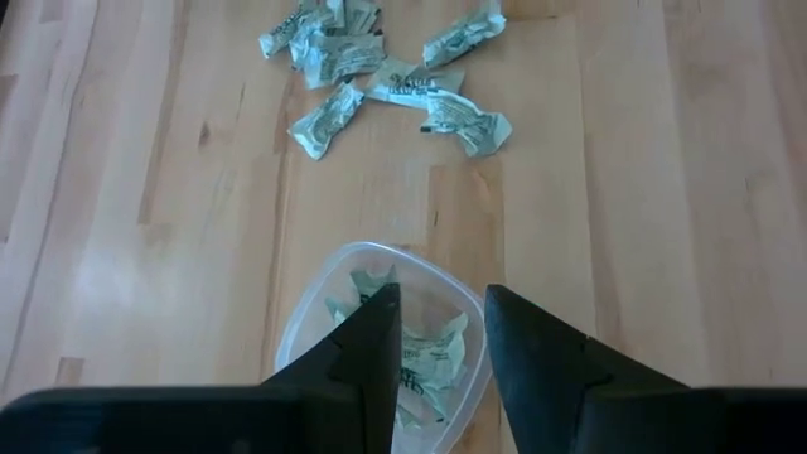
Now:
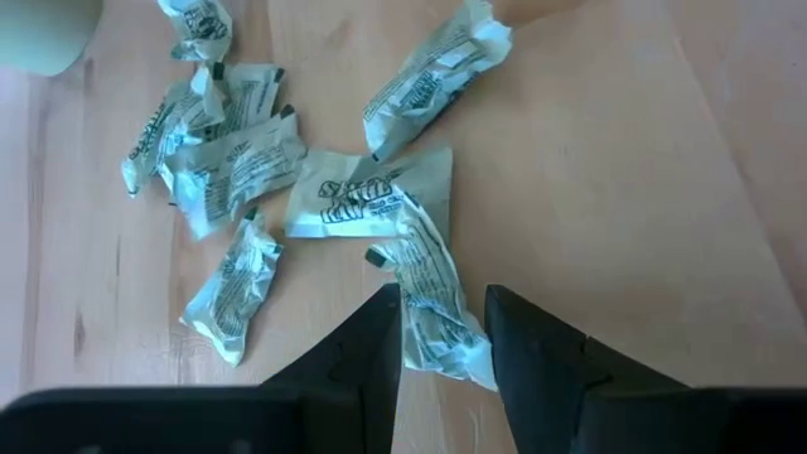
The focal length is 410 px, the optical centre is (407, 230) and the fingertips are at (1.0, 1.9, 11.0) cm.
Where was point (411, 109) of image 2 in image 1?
[450, 46]
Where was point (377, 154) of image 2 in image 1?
[428, 63]
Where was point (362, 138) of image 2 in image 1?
[420, 54]
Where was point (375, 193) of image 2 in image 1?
[421, 83]
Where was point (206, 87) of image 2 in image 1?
[339, 5]
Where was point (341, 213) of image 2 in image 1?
[400, 89]
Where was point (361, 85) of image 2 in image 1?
[424, 27]
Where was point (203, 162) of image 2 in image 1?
[326, 46]
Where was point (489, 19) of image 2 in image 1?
[498, 13]
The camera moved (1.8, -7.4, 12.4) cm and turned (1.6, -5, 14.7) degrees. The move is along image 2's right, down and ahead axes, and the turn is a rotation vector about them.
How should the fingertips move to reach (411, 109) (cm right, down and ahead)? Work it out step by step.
Same point in image 1: (450, 46)
Lens distortion: small
Without the rotation = (450, 46) rotated by (-1.6, 5, -14.7) degrees = (439, 49)
Shift in y = 49 - 109 = -60 px
Pixels from centre = 49 - 230 = -181 px
Depth = (focal length * move down - pixels from centre * move ahead) / shift = (410 * (-7.4) - (-181) * 12.4) / (-60) = (-3034 - (-2244.4)) / (-60) = -789.6 / (-60) = 13.2 cm
Right of the camera = (x - centre x) * depth / focal length = (411 - 407) * 13.2 / 410 = 0.1 cm
Down from the camera = (y - centre y) * depth / focal length = (109 - 230) * 13.2 / 410 = -3.9 cm
Offset = (right, down, depth) - fingertips = (0.1, -3.9, 13.2) - (1.0, 1.9, 11.0) = (-0.9, -5.8, 2.2) cm
Would the fingertips close on that exact spot? no
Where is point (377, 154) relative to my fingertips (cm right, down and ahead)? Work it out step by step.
Same point in image 1: (428, 63)
Lens distortion: small
Without the rotation = (428, 63) rotated by (-1.6, 5, -14.7) degrees = (422, 71)
Shift in y = 71 - 154 = -83 px
Pixels from centre = 71 - 230 = -159 px
Depth = (focal length * move down - pixels from centre * move ahead) / shift = (410 * (-7.4) - (-159) * 12.4) / (-83) = (-3034 - (-1971.6)) / (-83) = -1062.4 / (-83) = 12.8 cm
Right of the camera = (x - centre x) * depth / focal length = (377 - 407) * 12.8 / 410 = -0.9 cm
Down from the camera = (y - centre y) * depth / focal length = (154 - 230) * 12.8 / 410 = -2.4 cm
Offset = (right, down, depth) - fingertips = (-0.9, -2.4, 12.8) - (1.0, 1.9, 11.0) = (-1.9, -4.3, 1.8) cm
Would the fingertips close on that exact spot? no
